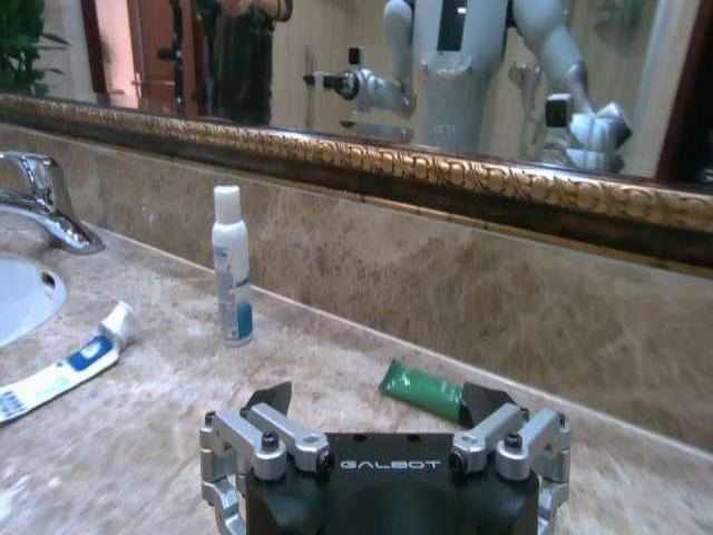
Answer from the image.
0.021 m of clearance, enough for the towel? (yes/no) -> not in the image
